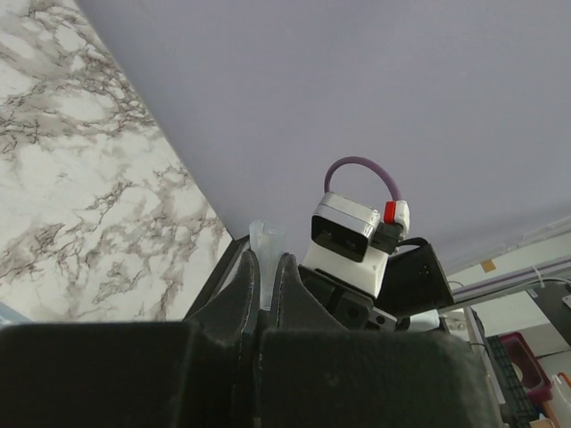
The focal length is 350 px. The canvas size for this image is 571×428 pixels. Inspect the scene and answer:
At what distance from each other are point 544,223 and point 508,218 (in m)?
0.078

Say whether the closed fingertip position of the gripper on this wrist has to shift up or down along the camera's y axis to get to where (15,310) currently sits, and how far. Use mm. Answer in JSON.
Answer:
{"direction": "down", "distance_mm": 67}

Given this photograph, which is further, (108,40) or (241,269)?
(108,40)

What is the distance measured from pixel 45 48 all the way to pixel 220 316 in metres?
0.581

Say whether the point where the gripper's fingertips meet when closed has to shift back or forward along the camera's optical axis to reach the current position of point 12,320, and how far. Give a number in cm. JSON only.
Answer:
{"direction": "forward", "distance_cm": 16.6}

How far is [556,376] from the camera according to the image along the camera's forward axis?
2218 mm

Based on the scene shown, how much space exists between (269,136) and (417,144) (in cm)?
28.8

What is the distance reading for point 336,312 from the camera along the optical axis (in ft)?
0.759

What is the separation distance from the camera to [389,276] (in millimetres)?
313

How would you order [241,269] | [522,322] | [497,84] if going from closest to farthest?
[241,269], [497,84], [522,322]

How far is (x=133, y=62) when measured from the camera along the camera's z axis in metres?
0.654

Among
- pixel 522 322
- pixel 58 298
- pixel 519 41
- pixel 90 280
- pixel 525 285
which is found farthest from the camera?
pixel 522 322

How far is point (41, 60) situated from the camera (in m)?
0.472

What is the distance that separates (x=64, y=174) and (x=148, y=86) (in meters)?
0.307

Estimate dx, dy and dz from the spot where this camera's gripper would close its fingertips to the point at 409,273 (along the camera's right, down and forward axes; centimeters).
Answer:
(11.3, 3.0, 15.7)

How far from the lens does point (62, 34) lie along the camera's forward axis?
524mm

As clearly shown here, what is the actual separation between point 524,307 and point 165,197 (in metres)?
2.853

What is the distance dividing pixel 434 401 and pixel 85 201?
504mm

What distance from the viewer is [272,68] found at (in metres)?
0.633

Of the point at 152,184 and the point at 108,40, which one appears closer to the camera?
the point at 152,184

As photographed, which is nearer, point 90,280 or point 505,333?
point 90,280

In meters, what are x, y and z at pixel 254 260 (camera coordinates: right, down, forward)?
(-0.012, 0.016, 0.131)

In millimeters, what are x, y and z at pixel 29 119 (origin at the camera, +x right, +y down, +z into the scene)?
(-315, -120, 422)

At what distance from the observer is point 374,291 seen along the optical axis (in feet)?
0.821

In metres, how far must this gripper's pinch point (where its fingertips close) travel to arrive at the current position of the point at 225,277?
0.532

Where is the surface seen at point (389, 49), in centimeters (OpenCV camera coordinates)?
(17.5, -29.0, 59.7)

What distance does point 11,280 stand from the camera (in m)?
0.340
